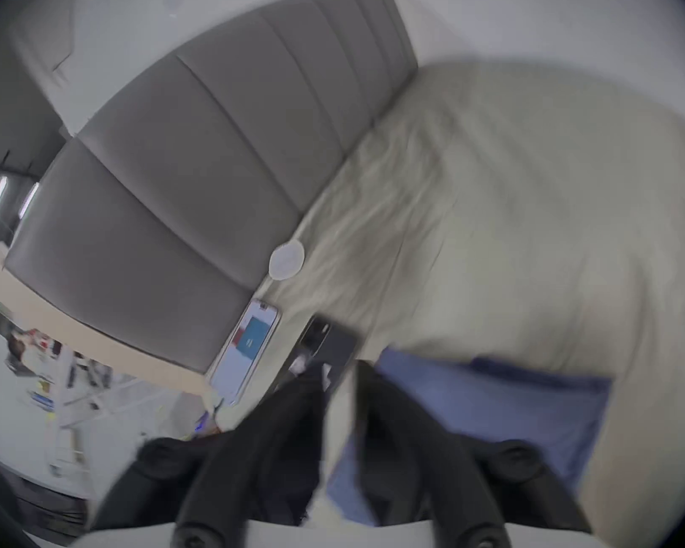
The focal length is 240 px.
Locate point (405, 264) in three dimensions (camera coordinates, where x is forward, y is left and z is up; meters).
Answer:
(0.297, -0.079, 0.012)

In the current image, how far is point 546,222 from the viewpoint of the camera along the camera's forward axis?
23.4 centimetres

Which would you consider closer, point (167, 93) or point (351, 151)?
point (167, 93)

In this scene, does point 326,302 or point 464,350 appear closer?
point 464,350

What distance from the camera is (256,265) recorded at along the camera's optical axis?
368 mm

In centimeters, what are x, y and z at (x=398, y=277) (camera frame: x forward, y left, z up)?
(29.3, -6.9, -0.5)

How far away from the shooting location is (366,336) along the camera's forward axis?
0.891 feet

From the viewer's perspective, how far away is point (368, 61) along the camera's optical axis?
0.426 m

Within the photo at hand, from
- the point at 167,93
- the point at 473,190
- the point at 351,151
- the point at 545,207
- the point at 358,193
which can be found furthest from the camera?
the point at 351,151

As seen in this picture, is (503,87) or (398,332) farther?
(503,87)

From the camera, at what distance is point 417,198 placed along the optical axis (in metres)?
0.339

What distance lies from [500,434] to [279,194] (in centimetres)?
42.6

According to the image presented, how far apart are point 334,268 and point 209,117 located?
0.270 meters

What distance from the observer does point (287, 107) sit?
1.053 feet

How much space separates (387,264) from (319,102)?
1.062 feet

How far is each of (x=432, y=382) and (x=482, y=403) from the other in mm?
53

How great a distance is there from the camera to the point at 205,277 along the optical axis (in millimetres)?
299

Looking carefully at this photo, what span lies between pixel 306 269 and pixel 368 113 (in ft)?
1.351

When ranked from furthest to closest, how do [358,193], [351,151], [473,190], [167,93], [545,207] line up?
[351,151], [358,193], [473,190], [545,207], [167,93]

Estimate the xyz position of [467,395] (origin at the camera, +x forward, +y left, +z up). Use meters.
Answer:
(0.184, -0.113, -0.113)

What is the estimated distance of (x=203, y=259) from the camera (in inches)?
11.40

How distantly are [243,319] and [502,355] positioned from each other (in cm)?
35.1

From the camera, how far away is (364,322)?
0.282 meters
